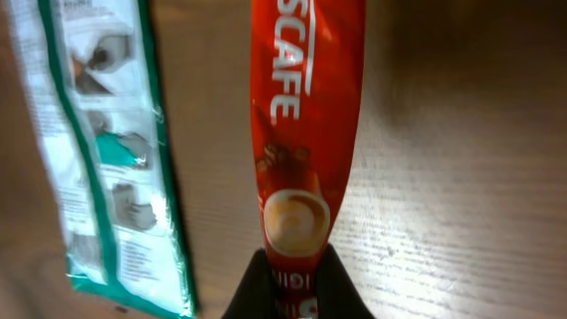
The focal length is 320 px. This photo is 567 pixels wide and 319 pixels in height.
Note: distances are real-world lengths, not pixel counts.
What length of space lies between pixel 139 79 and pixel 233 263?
0.421 ft

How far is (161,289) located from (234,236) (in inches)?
3.20

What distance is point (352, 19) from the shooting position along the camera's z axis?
0.248ft

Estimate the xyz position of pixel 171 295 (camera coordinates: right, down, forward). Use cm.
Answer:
(-8.0, 9.8, 23.3)

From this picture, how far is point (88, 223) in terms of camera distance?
253 millimetres

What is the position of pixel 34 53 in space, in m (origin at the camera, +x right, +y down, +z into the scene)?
(-0.173, -0.074, 0.223)

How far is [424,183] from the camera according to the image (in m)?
0.145

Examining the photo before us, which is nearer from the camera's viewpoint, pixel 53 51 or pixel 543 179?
pixel 543 179

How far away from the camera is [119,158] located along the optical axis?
8.23 inches

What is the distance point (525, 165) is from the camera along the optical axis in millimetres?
126

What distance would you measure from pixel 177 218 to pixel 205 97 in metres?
0.086

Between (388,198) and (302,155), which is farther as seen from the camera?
(388,198)

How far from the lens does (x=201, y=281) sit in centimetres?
23.2

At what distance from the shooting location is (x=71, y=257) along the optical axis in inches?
10.99

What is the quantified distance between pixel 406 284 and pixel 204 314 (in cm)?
15.4

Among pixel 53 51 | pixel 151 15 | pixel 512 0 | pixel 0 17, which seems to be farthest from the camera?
pixel 0 17

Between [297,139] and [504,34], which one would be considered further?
[504,34]

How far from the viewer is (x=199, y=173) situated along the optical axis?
0.203 m

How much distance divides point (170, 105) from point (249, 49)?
6.5cm

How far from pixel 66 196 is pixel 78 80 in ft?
0.349

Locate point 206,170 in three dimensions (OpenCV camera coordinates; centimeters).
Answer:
(-4.7, 0.7, 20.0)

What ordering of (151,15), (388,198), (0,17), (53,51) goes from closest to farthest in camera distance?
1. (388,198)
2. (151,15)
3. (53,51)
4. (0,17)

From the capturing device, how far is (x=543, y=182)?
12.5 cm
